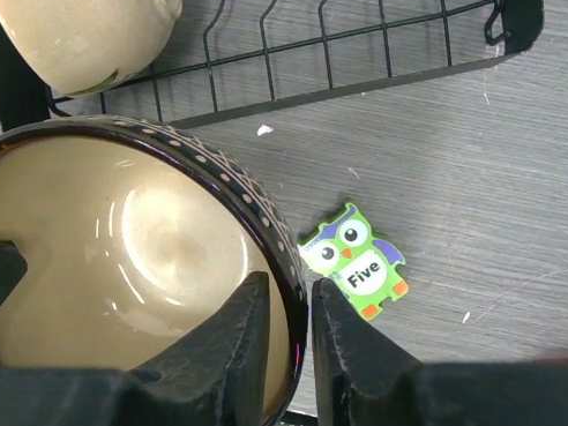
Input: what depth is the surface at <147, 336> at
In cm, please.
Output: approx. 18.3 cm
Input: Please estimate how far the surface at <470, 309> lies from the surface at <57, 61>. In cm, please.
Output: approx. 28.5 cm
Input: Along the viewing direction, how far away is the surface at <57, 61> (cm)?
Output: approx. 23.7 cm
Input: What is the Euclidean distance between the surface at <147, 336> and the surface at <393, 135> (cm)?
Output: approx. 20.7 cm
